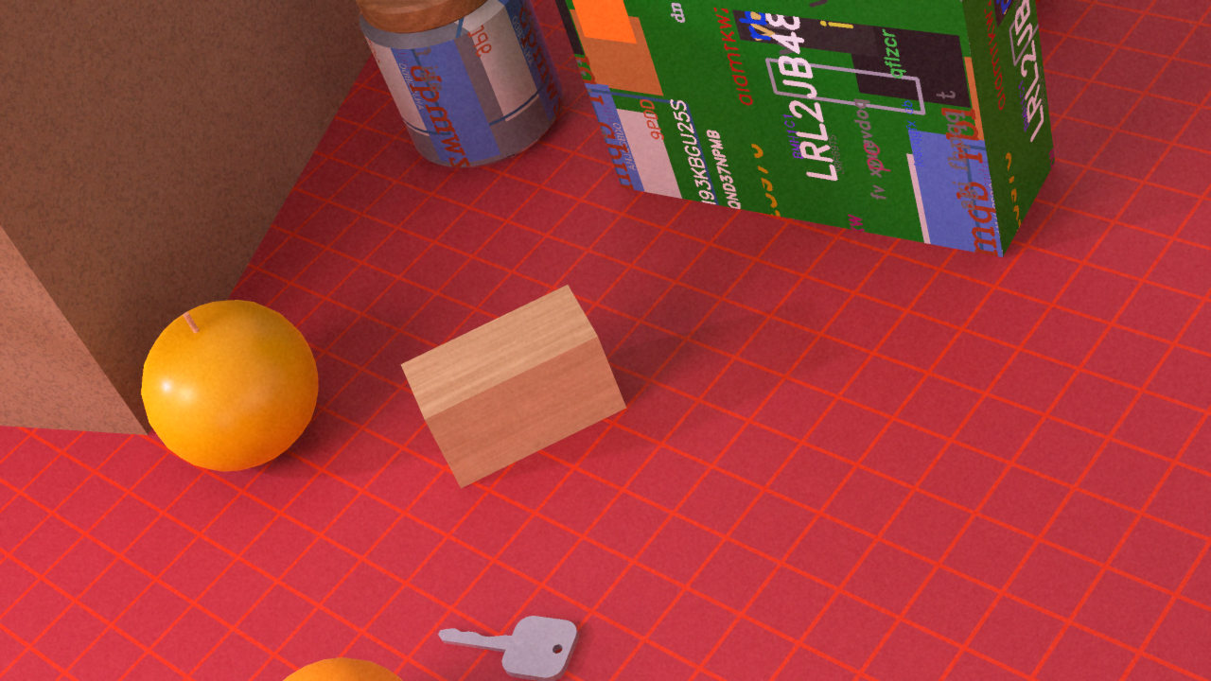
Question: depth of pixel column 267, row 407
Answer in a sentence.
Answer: I'd estimate 72.2 centimeters.

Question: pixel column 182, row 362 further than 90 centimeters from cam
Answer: no

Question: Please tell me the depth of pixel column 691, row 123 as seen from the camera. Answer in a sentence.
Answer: I'd estimate 76.4 centimeters.

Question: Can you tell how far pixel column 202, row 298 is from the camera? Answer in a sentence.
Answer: It's about 83.2 centimeters away.

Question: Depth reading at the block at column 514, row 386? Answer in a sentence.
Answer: The depth is 69.6 centimeters.

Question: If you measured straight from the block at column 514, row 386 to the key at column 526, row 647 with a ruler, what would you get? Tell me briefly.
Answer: Roughly 10.7 centimeters.

